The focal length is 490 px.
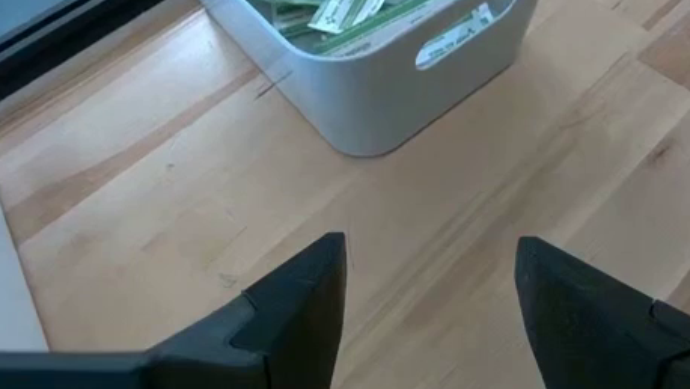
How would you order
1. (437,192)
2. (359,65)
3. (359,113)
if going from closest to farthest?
(359,65) < (359,113) < (437,192)

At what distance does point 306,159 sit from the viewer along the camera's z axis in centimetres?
25.0

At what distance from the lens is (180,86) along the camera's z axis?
0.285m

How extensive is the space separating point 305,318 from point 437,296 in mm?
146

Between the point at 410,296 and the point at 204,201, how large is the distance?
0.112 meters

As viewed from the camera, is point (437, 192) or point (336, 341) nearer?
point (336, 341)

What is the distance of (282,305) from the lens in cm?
7.3

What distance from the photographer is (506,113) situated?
243 millimetres

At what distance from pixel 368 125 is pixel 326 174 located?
4.0cm

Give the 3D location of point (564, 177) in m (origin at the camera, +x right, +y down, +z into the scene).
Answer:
(0.104, -0.008, 0.222)

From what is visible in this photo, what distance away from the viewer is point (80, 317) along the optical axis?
0.754 ft

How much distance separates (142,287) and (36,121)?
0.128 meters

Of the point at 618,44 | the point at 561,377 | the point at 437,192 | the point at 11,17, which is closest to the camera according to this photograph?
the point at 561,377

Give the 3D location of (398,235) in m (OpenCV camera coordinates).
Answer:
(0.025, 0.019, 0.223)

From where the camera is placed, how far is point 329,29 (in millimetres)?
257

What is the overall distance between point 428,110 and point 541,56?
0.080 m

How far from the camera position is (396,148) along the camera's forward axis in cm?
24.4

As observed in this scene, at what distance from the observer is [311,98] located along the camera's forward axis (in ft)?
0.692

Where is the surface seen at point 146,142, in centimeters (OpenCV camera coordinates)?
(-10.4, -2.8, 27.0)

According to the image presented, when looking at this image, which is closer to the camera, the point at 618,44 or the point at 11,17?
the point at 618,44

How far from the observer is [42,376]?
1.43 inches

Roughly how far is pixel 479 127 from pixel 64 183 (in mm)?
216
